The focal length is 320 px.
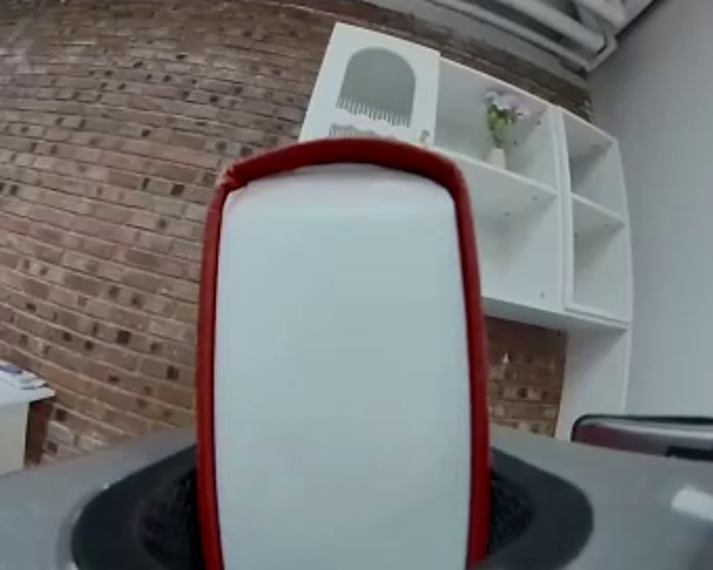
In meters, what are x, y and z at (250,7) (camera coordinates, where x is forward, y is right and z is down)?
(1.024, -0.440, -1.186)

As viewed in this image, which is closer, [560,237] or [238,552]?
[238,552]

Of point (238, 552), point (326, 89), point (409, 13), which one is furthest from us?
point (409, 13)

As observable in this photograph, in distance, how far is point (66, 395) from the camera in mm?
717

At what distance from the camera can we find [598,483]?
0.053 m

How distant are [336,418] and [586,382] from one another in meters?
1.134

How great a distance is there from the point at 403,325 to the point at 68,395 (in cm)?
113.4

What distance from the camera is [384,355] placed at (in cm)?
6.8

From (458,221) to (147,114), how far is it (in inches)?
48.70

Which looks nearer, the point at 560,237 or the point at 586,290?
the point at 560,237

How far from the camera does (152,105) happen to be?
0.884m

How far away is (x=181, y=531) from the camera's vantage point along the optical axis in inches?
2.56

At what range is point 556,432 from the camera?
0.938 metres

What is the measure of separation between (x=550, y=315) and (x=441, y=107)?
698 millimetres

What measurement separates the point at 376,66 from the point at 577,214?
71.7 cm

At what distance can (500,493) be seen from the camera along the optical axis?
70 mm

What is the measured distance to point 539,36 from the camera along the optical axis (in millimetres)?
1118

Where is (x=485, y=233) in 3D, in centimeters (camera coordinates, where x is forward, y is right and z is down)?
(97.6, 41.6, -16.2)

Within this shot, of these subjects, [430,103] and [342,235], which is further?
[430,103]

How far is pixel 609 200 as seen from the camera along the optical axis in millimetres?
883

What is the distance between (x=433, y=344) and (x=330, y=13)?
1579 millimetres

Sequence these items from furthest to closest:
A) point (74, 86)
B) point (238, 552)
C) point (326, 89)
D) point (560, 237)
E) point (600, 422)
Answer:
point (74, 86)
point (560, 237)
point (326, 89)
point (600, 422)
point (238, 552)

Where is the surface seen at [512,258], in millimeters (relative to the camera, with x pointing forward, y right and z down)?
(932, 485, -77)
